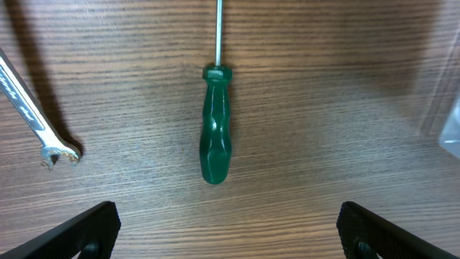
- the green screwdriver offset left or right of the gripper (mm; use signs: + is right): -5
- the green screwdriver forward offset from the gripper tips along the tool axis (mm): 46
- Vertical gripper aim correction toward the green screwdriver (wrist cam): up
